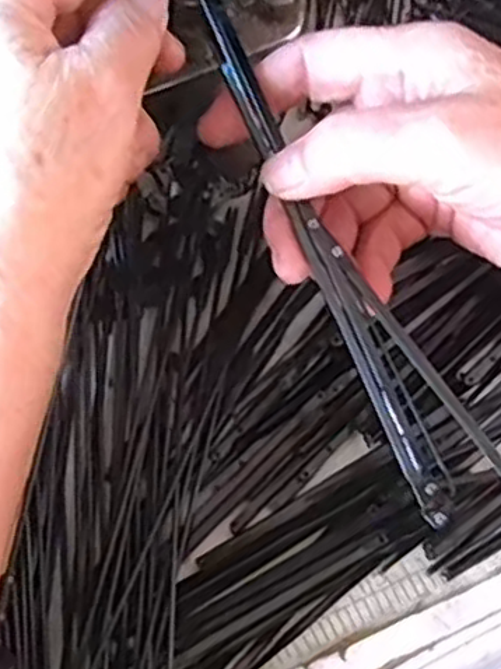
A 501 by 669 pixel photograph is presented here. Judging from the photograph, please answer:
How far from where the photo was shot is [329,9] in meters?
0.352

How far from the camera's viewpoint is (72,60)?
222mm

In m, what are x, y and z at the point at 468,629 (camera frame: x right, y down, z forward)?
(0.066, 0.090, 0.252)

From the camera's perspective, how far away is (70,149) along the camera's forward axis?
21.1cm

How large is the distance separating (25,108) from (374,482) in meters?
0.151

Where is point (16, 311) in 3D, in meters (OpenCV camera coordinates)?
(-0.055, -0.005, 0.202)

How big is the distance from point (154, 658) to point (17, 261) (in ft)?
0.404

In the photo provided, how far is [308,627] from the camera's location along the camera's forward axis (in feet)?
0.841

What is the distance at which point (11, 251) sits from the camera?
0.663 ft

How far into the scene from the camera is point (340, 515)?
267 millimetres

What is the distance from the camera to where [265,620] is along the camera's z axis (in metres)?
0.256

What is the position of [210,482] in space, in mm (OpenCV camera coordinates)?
(-13, 48, 269)

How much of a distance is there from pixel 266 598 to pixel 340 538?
1.17 inches

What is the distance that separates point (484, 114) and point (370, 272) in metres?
0.064

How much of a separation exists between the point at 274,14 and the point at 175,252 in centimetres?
9.0

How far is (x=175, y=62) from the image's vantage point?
0.893 feet

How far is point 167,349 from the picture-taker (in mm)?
286
